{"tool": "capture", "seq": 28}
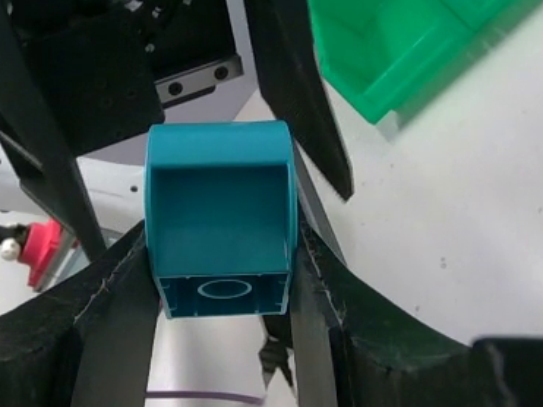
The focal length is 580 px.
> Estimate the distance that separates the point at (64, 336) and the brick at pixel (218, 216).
60 mm
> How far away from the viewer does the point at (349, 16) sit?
620 mm
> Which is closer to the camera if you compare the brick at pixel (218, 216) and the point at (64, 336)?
the point at (64, 336)
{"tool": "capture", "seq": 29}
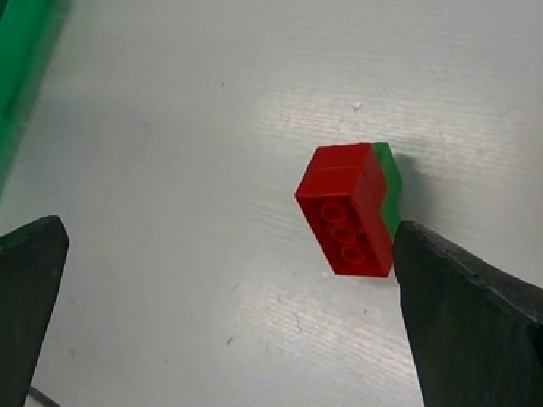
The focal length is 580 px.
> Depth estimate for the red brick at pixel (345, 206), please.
289 mm
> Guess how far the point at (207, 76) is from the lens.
422 mm
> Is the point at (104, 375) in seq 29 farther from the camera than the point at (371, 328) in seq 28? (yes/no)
yes
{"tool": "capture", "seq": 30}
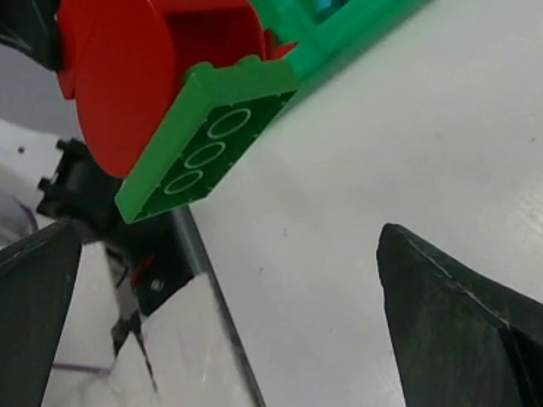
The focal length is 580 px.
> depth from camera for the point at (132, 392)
568 mm
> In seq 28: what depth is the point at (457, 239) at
442 mm
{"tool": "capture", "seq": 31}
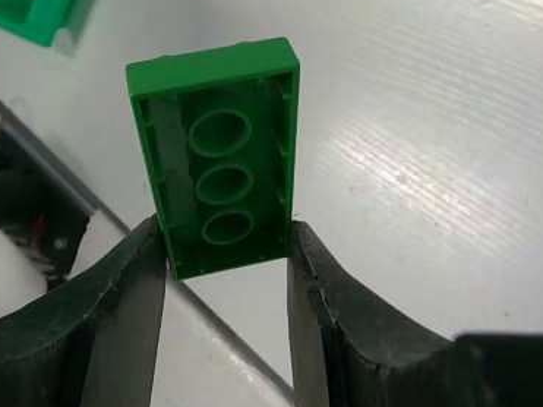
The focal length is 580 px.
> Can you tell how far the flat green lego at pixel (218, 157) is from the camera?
123 mm
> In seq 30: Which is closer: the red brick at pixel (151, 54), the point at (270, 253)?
the red brick at pixel (151, 54)
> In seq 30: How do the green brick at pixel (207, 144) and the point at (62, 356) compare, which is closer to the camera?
the green brick at pixel (207, 144)
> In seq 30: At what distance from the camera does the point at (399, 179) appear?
477 mm
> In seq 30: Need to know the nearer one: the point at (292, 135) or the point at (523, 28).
the point at (523, 28)
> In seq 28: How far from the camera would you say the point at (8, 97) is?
165 mm
